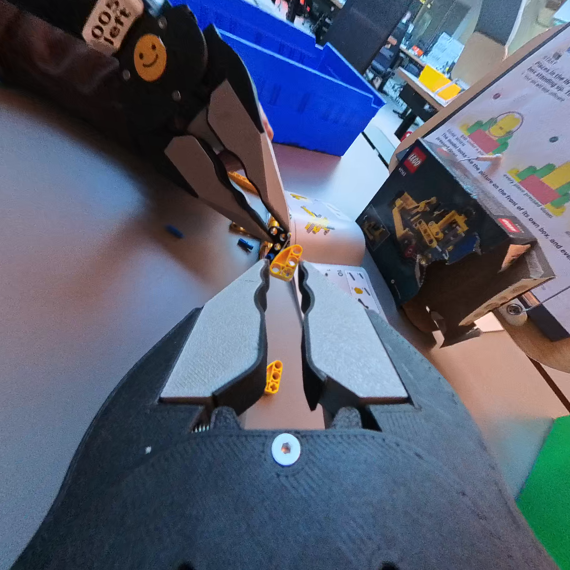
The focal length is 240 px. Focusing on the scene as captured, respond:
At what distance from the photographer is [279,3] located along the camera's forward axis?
4.047m

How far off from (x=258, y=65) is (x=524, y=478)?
501mm

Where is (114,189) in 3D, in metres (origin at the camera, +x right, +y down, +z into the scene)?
(-0.152, -0.085, 0.213)

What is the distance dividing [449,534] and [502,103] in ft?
1.394

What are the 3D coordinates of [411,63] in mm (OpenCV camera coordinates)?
(2152, -3767, 4065)

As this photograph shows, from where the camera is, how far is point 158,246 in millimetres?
200

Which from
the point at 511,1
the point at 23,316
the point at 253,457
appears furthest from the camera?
the point at 511,1

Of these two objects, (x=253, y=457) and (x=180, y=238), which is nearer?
(x=253, y=457)

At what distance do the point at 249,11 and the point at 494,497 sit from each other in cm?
59.2

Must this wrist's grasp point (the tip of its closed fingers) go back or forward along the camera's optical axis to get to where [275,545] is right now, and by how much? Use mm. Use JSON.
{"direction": "back", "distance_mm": 115}

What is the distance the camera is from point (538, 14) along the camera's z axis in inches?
164.26

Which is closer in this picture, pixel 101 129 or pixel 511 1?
pixel 101 129

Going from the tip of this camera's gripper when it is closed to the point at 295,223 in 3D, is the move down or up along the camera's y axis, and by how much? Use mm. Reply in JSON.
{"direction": "up", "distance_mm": 50}

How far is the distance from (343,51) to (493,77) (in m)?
1.382

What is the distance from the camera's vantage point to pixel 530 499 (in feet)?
0.637

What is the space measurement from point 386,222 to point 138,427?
0.306m

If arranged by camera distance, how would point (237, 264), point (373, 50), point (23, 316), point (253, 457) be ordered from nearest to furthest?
point (253, 457)
point (23, 316)
point (237, 264)
point (373, 50)

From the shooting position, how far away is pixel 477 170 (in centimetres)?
28.9

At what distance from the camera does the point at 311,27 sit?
360.2 centimetres

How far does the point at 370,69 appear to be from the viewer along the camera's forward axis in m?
3.895

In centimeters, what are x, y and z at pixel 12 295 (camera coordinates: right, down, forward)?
(-16.3, 0.6, 14.3)

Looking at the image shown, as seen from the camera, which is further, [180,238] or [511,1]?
[511,1]

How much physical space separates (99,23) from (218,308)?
0.599 ft

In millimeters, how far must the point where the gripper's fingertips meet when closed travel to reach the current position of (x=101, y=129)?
247

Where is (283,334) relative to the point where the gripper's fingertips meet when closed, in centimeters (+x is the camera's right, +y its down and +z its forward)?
(-0.1, 5.6, 4.9)

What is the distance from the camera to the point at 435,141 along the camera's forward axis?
1.052ft

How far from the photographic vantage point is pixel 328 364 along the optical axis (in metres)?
0.073
